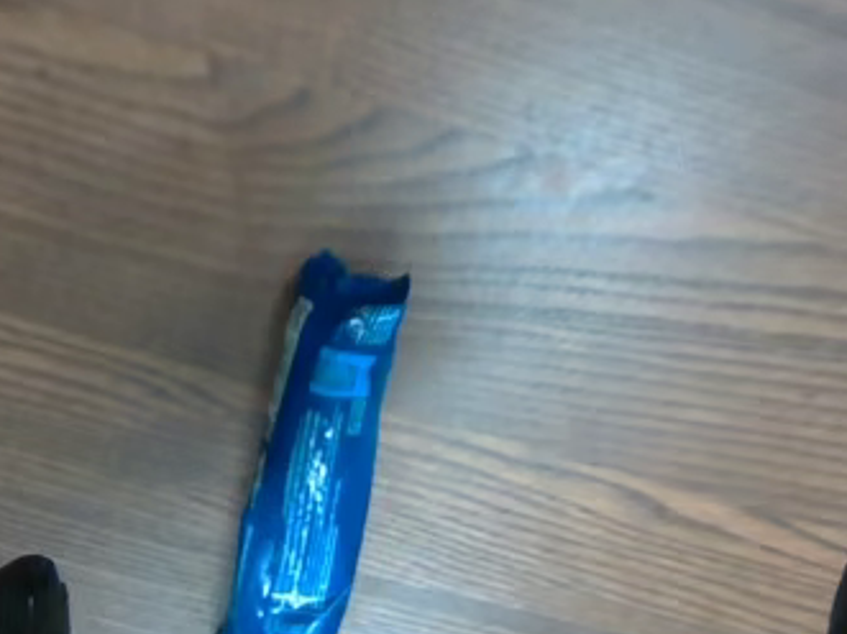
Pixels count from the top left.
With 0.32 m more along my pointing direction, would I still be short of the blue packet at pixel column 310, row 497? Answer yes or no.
No

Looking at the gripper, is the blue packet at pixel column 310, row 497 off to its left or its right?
Left

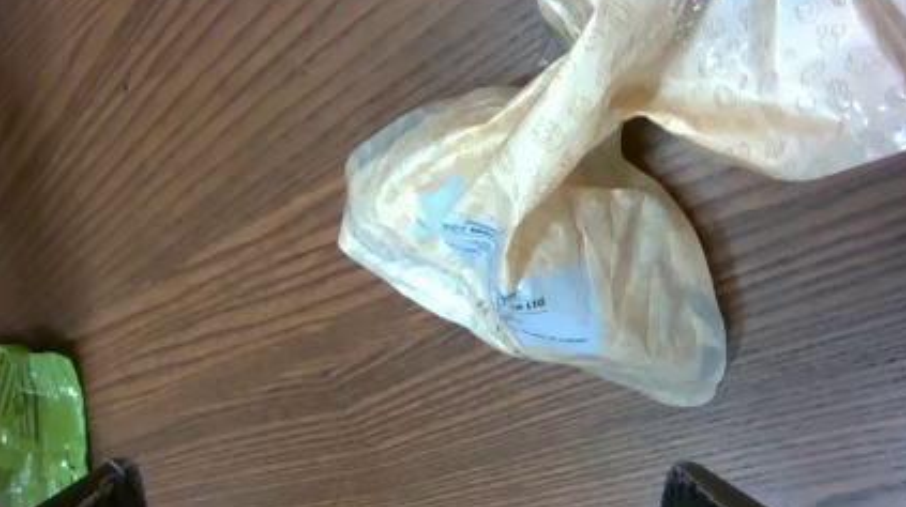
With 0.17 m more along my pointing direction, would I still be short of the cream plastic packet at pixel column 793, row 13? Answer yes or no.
No

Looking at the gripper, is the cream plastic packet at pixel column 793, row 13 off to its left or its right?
Right

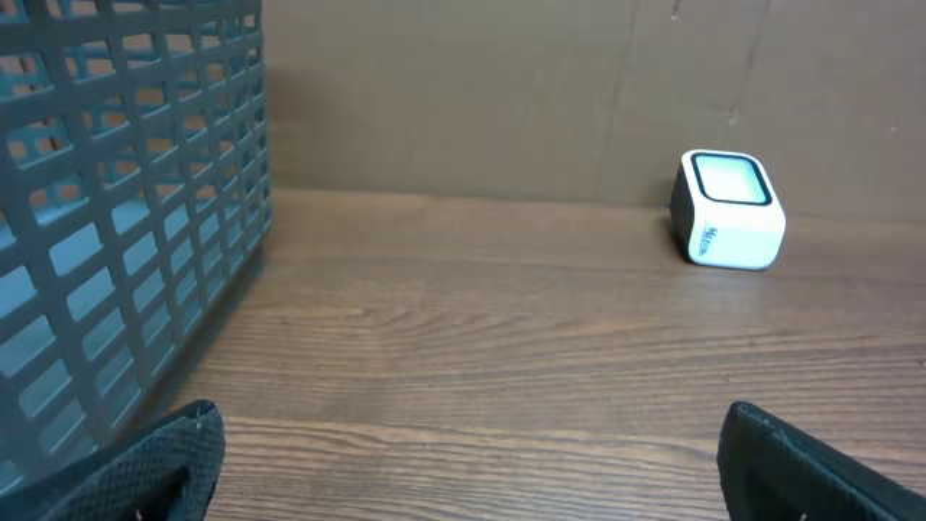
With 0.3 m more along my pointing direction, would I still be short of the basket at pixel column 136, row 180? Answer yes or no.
No

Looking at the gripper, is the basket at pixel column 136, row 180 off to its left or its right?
Left

